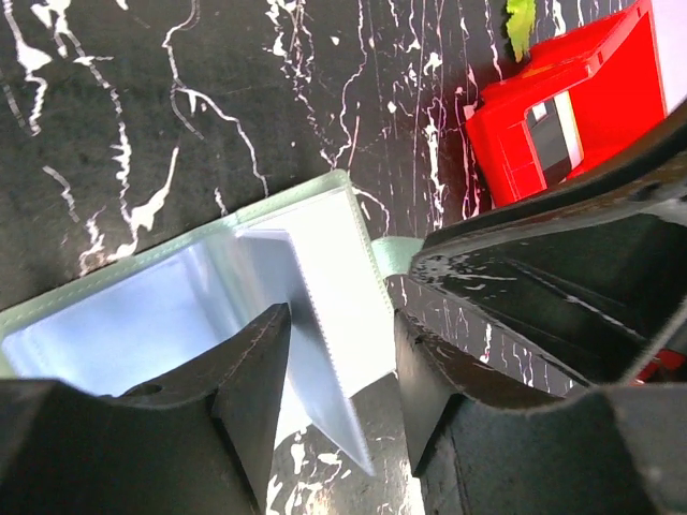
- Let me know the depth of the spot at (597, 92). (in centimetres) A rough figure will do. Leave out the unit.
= 35
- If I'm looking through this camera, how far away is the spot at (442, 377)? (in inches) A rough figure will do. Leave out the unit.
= 3
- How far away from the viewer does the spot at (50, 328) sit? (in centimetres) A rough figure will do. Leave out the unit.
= 14
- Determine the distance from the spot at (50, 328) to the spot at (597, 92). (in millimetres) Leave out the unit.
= 406
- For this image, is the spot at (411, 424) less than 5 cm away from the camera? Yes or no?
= no
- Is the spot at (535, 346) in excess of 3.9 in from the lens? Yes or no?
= yes
